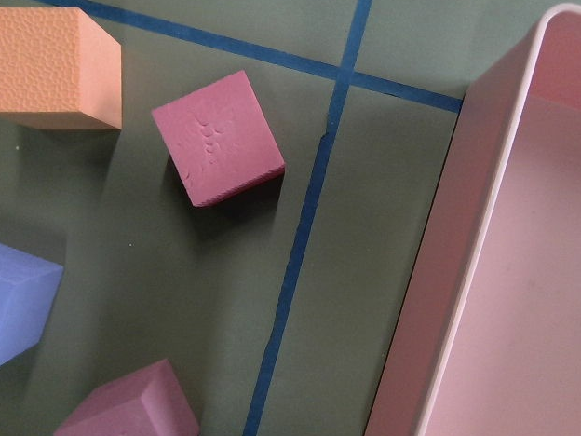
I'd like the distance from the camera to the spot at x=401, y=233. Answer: Roughly 11.9 inches.
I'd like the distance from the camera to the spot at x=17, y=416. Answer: Roughly 12.0 inches.
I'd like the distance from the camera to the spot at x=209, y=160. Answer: Roughly 9.5 inches.
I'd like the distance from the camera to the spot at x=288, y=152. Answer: Roughly 11.7 inches.
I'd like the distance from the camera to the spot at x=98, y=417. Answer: Roughly 10.0 inches.
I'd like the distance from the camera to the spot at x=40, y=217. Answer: Roughly 11.6 inches.
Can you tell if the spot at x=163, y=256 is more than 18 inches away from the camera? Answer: No.
